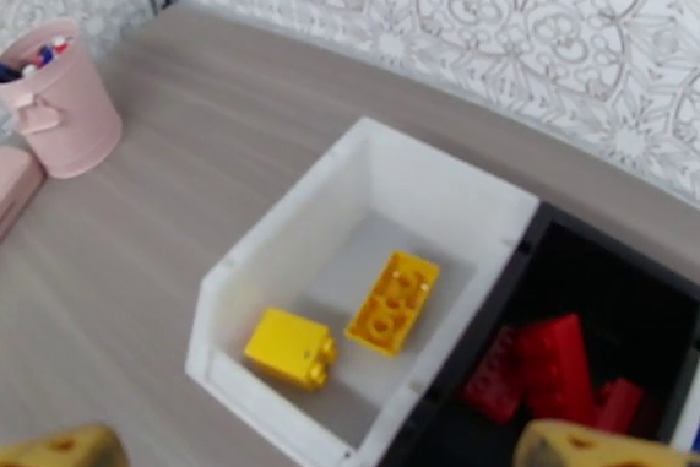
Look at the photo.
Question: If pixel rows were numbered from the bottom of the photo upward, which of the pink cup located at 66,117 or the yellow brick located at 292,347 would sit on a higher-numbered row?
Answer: the pink cup

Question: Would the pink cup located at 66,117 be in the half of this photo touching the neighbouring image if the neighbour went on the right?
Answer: no

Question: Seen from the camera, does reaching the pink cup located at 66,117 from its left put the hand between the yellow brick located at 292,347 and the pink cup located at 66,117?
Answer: no

